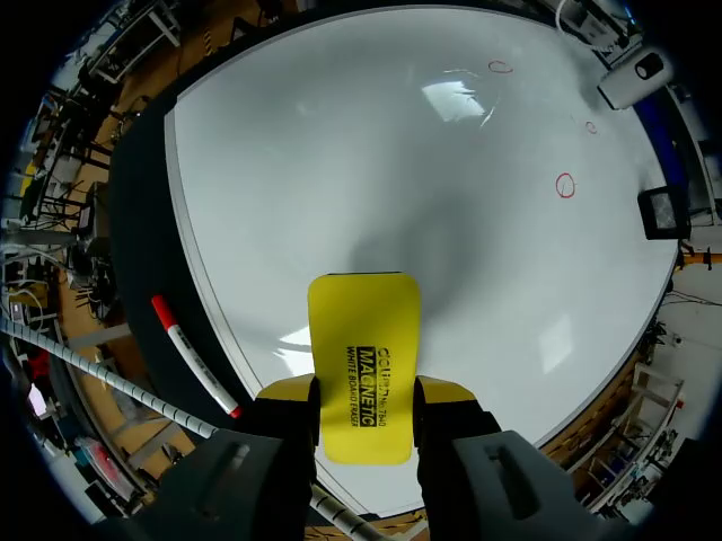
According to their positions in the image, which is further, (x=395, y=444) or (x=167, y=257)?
(x=167, y=257)

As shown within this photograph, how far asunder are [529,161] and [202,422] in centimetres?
42.3

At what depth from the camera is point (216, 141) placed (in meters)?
0.164

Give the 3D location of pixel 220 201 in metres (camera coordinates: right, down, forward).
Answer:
(-0.123, -0.063, 0.166)

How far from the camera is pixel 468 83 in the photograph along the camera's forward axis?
0.160m

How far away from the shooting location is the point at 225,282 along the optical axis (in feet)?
0.553

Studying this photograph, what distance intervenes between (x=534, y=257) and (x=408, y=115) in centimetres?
16.0

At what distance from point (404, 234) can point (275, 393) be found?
13.1cm

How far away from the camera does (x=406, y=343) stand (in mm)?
93

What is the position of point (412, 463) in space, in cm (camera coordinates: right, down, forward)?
(4.4, 18.1, 17.3)

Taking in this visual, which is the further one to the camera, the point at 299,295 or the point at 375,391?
the point at 299,295

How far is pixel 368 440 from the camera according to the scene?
9.4 cm

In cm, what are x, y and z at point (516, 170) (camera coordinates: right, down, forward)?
(13.1, -9.2, 16.4)

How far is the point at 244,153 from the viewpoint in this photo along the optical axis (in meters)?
0.164

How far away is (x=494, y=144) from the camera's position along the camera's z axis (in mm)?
163

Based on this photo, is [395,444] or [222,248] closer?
[395,444]

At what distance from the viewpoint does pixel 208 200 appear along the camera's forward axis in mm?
166

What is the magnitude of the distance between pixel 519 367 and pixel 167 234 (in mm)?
354

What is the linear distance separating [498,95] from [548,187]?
4.20 inches

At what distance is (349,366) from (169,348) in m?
0.218

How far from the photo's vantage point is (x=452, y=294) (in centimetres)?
16.8
